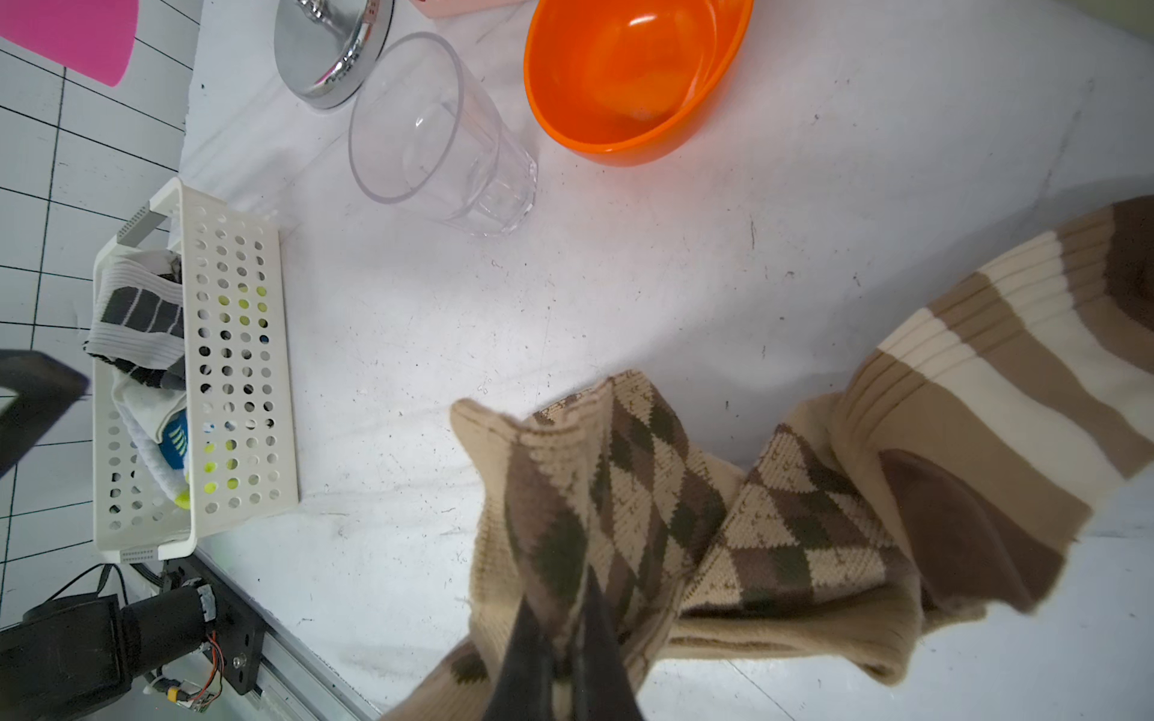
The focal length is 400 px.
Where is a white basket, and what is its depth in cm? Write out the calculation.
Pixel: (242, 459)
Edge pixels: (193, 190), (196, 545)
Size in the image = √((196 - 193)² + (545 - 190)²) = 355 px
Actual size ≈ 27.7 cm
Depth = focal length · actual size / size in the image = 400 · 27.7 / 355 = 31.2 cm
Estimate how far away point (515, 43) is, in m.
0.292
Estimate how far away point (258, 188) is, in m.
0.440
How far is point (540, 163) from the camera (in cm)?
27.6
